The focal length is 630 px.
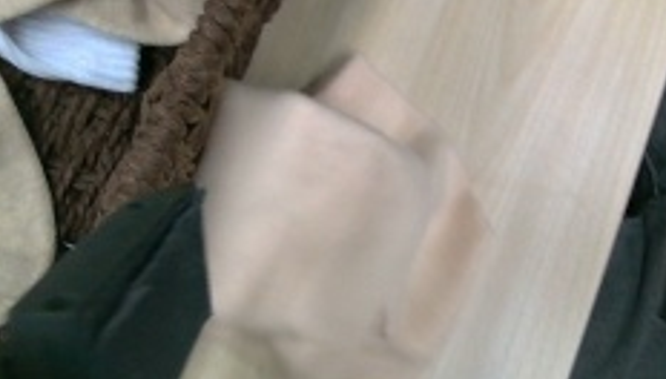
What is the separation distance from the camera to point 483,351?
0.803 ft

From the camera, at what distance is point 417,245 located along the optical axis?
0.238 m

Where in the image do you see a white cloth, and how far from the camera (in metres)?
(67, 50), 0.205 metres

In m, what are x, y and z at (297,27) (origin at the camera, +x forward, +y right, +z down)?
(0.235, -0.013, -0.061)

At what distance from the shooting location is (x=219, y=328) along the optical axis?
22.2 centimetres

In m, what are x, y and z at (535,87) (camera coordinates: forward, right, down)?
(0.254, 0.085, -0.043)

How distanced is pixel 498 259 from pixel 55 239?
6.35 inches

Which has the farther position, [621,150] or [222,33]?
[621,150]

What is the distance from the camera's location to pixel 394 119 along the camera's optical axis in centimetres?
24.0

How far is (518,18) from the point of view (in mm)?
254

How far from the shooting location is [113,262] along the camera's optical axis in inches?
2.87

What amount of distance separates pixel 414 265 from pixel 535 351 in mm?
63

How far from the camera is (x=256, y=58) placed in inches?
9.12

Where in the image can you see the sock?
[325, 251]

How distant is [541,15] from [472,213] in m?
0.090

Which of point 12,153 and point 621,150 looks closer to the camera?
point 12,153

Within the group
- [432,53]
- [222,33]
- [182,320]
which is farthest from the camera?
[432,53]

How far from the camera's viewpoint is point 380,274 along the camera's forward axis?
0.771 feet
